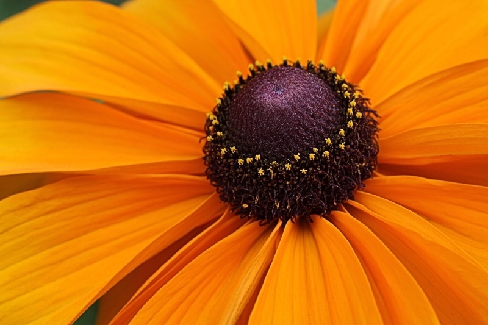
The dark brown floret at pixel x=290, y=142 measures 2.0 centimetres across.
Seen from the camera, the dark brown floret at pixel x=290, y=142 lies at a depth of 9.8 centimetres.
